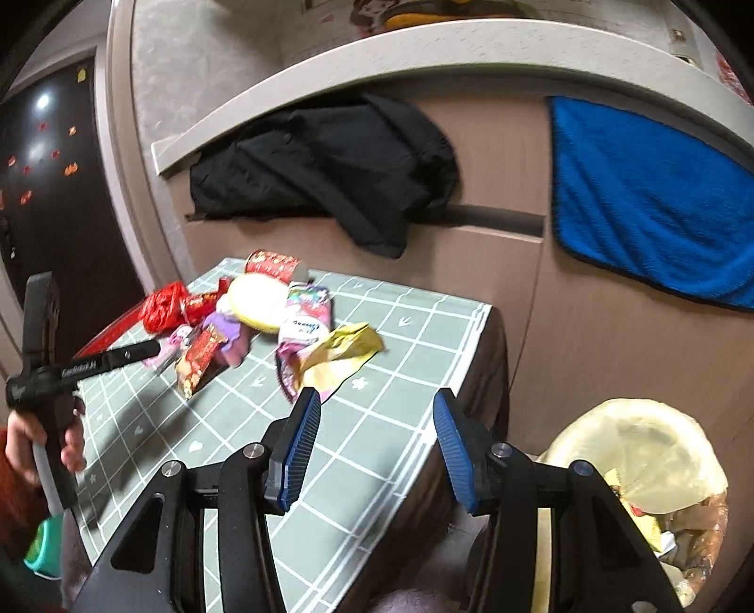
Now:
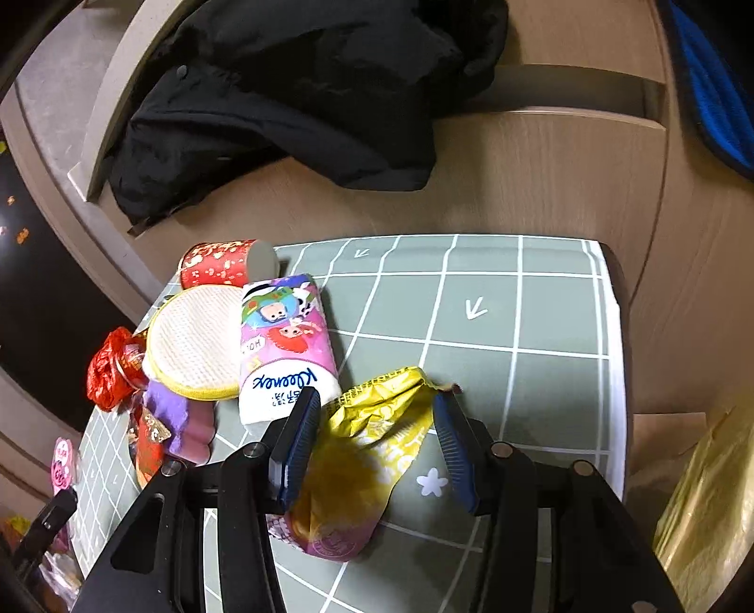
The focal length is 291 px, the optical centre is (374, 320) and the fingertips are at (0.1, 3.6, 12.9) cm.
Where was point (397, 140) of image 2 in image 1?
[389, 231]
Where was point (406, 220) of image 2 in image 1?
[388, 274]
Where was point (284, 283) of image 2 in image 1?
[313, 287]
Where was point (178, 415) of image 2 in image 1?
[232, 334]
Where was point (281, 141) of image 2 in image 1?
[332, 209]
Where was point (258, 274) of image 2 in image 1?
[298, 279]
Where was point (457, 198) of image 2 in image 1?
[417, 268]
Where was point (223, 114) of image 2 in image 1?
[304, 179]
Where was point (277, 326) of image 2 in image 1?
[307, 304]
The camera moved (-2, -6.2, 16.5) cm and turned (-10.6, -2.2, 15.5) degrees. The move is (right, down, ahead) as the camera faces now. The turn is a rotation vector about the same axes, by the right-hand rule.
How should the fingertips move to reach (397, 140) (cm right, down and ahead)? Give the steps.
Match in image 1: (389, 231)
Lens distortion: too large to triangulate
Depth: about 14.6 cm
Right of the camera: about 1.3 cm
Down from the camera: about -10.5 cm
From the fingertips = (right, down, depth) - fingertips = (1.3, -10.5, 14.6) - (0.1, 3.6, 12.9) = (1.2, -14.1, 1.7) cm
Is that point where the fingertips would close? no
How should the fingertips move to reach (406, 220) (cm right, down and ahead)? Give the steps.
Match in image 1: (388, 274)
Lens distortion: too large to triangulate
Depth: about 22.4 cm
Right of the camera: about 2.6 cm
Down from the camera: about -8.0 cm
From the fingertips = (right, down, depth) - fingertips = (2.6, -8.0, 22.4) - (0.1, 3.6, 12.9) = (2.5, -11.6, 9.5) cm
Is that point where the fingertips would close? no
